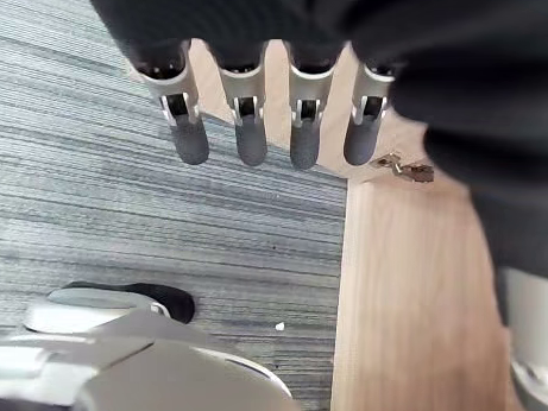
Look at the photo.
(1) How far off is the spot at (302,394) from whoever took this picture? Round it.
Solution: Roughly 63 centimetres
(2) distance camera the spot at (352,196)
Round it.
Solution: Roughly 70 centimetres
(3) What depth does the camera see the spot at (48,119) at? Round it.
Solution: Roughly 57 centimetres
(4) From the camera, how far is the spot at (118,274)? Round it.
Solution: Roughly 57 centimetres
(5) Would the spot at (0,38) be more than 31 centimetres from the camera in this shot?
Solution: Yes
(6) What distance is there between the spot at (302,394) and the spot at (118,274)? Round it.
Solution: Roughly 38 centimetres
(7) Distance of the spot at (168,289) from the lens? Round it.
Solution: Roughly 58 centimetres
